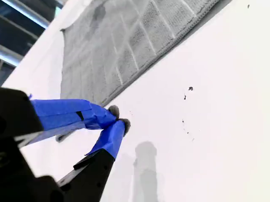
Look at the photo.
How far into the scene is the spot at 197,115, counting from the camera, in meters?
0.143 meters.
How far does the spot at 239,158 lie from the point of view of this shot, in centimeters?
11.3 centimeters.
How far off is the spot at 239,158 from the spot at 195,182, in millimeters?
31 millimeters.
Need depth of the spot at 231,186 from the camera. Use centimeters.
11.0 centimeters.
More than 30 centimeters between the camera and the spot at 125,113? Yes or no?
No.
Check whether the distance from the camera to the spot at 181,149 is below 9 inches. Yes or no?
Yes.
